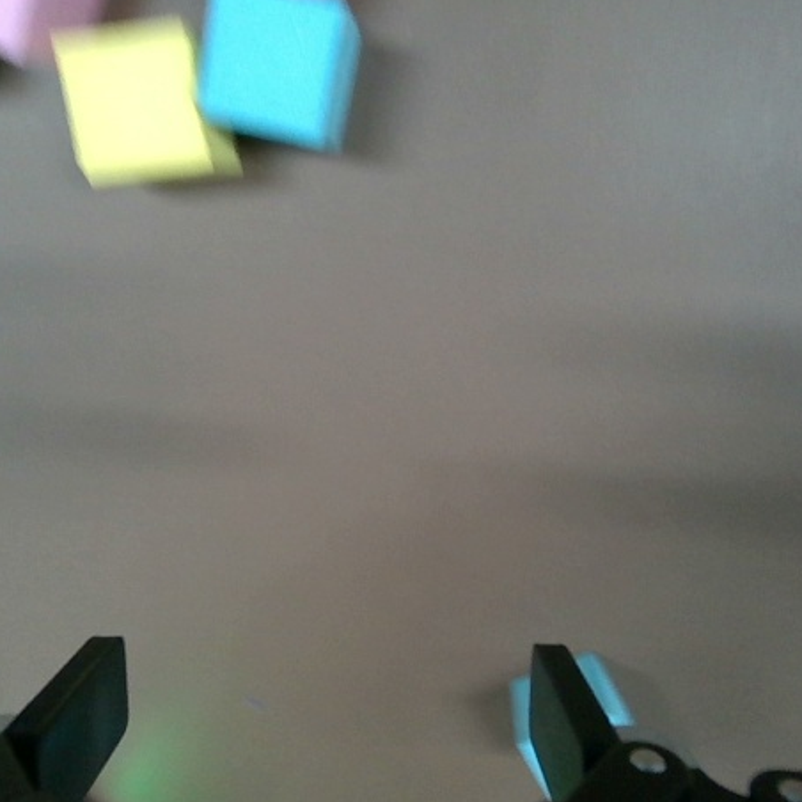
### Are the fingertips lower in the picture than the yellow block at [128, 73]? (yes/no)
Yes.

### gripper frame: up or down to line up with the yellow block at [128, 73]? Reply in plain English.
Move up.

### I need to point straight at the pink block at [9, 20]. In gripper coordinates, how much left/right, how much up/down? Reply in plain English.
It's 15.3 cm left and 22.7 cm up in the gripper's frame.

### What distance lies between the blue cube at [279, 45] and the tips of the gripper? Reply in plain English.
About 26.7 cm from the blue cube at [279, 45].

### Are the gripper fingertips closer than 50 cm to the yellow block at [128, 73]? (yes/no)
yes

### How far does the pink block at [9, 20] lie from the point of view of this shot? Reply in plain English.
Roughly 30.6 cm from the viewpoint.

